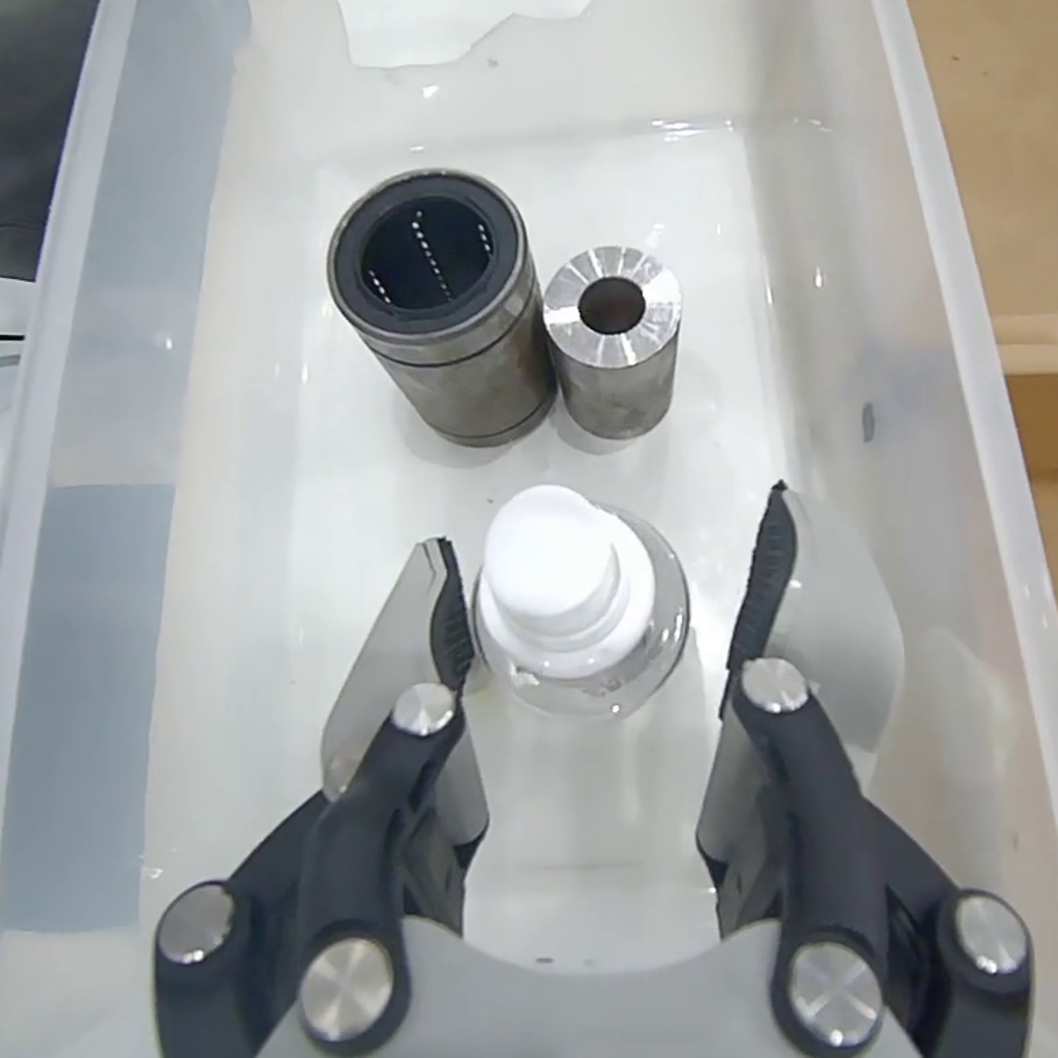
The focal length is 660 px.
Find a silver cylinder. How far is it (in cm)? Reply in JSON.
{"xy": [433, 282], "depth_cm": 19.1}
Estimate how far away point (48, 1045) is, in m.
0.109
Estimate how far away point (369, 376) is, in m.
0.234
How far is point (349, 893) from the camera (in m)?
0.065
